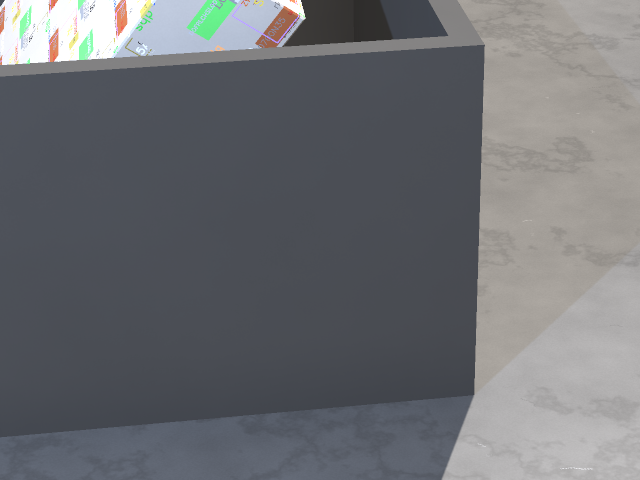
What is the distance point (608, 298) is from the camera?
79.9 centimetres

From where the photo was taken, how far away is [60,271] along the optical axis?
0.67 meters

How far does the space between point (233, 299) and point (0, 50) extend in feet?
0.75

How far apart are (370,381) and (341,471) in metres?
0.05

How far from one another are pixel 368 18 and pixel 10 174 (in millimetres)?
295

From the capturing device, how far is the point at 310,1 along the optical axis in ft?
3.05

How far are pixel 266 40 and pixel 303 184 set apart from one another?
6.3 centimetres

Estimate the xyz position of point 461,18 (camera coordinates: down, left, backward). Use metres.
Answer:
(-0.094, -0.060, -0.672)

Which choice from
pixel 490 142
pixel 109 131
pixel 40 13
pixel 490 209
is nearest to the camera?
pixel 109 131

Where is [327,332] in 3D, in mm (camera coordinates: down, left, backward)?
(41, -3, -698)

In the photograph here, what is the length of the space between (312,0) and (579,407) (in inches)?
12.94

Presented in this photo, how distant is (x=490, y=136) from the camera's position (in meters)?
0.98

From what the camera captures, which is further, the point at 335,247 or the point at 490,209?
the point at 490,209

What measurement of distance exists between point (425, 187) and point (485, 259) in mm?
175

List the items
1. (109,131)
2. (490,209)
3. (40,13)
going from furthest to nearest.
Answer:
1. (490,209)
2. (40,13)
3. (109,131)

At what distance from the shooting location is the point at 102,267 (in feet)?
2.20

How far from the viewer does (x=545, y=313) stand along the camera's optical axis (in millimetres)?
787

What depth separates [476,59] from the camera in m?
0.65

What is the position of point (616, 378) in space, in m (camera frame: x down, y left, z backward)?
(0.064, -0.137, -0.734)

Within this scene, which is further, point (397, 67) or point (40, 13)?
point (40, 13)

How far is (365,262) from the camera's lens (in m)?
0.68

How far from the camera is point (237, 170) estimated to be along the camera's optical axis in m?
0.66
